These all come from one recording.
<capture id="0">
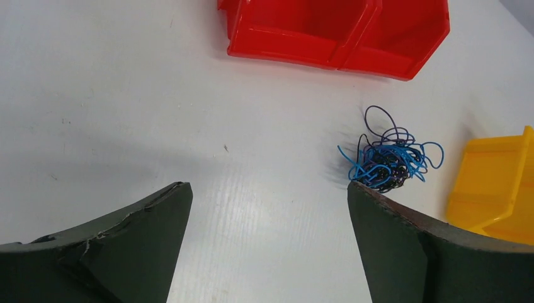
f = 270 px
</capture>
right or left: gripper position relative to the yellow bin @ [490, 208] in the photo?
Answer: Left.
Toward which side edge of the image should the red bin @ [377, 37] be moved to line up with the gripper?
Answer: Left.
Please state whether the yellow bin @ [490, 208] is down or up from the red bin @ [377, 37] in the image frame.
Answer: Down.
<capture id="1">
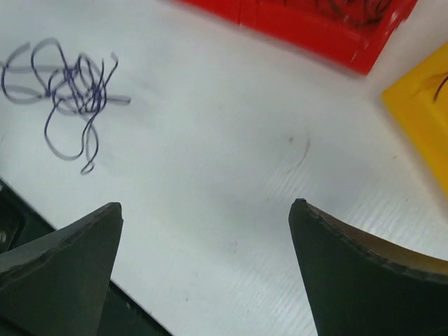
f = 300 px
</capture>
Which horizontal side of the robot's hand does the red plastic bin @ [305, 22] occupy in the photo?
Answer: Right.
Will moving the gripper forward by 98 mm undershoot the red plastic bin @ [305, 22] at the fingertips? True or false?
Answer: True.
